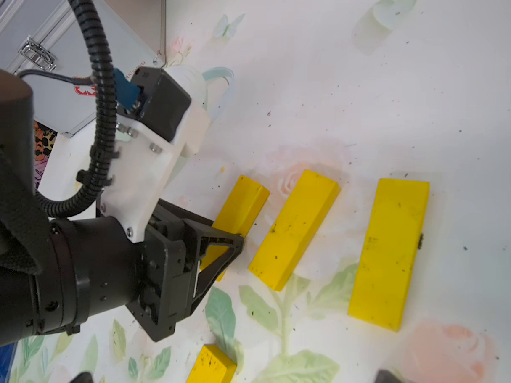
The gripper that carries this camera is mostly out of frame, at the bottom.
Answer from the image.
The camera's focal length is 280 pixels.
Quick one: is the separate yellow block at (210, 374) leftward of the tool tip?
yes
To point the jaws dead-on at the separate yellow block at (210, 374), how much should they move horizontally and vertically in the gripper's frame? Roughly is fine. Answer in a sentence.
Move the gripper 2 centimeters to the left and 12 centimeters down.
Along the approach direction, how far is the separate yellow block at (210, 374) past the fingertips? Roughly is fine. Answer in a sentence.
In the gripper's forward direction, the gap from the tips to the separate yellow block at (210, 374) measures 9 centimeters.
